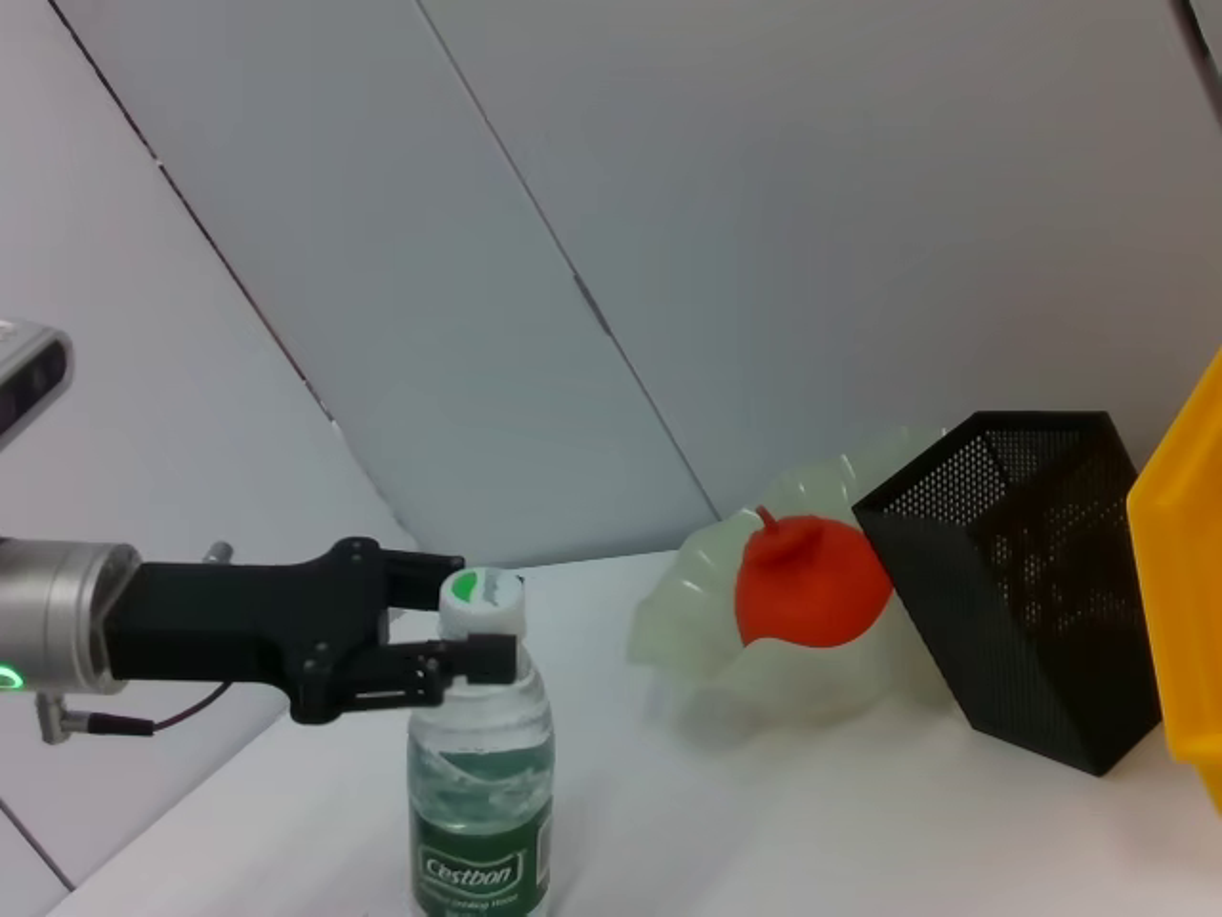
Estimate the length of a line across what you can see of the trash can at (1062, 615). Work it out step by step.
True span: about 13.3 cm
Edges: (961, 427), (1133, 746)
Span in the image = sqrt((1133 - 961)^2 + (746 - 427)^2) = 362 px
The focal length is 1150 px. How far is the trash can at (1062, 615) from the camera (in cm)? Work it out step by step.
Distance = focal length * true span / span in the image = 1150 * 13.3 / 362 = 42.3 cm
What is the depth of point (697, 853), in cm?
49.9
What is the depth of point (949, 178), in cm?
56.3
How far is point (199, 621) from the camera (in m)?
0.424
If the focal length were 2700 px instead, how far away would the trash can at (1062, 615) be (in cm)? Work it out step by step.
Distance = focal length * true span / span in the image = 2700 * 13.3 / 362 = 99.2 cm
